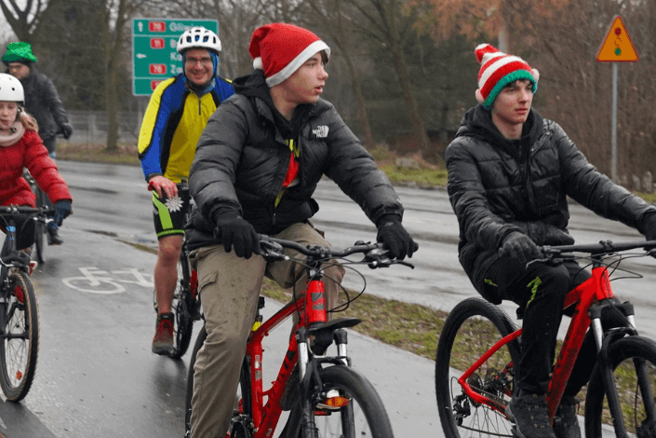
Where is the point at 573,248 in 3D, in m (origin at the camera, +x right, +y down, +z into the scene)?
(0.94, 0.11, 4.10)

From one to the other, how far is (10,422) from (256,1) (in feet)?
123

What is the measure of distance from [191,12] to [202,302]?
40267 mm

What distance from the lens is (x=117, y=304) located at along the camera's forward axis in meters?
9.40

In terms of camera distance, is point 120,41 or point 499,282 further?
point 120,41

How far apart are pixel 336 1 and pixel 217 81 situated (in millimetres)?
31614

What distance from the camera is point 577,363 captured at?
4.27m

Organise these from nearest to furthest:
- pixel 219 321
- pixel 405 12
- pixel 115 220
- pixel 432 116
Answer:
pixel 219 321 → pixel 115 220 → pixel 405 12 → pixel 432 116

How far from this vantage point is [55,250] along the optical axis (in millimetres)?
12541

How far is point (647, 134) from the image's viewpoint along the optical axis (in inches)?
793

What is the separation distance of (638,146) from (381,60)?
27555 millimetres

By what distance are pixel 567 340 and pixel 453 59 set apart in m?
43.7

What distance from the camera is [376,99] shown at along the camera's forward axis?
51.1 meters

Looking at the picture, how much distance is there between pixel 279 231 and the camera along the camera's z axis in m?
4.44

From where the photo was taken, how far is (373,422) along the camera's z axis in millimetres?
3393

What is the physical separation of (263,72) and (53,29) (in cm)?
5793

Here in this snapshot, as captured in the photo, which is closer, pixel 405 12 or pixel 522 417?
pixel 522 417

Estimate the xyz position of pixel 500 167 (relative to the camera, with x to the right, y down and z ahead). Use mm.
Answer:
(759, -228, 4722)

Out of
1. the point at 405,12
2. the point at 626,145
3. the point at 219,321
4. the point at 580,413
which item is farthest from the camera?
the point at 405,12

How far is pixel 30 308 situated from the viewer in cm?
623

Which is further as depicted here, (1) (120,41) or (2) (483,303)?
(1) (120,41)

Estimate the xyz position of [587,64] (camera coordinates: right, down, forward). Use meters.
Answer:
(5.49, -3.25, 22.54)

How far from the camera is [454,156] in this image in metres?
4.72
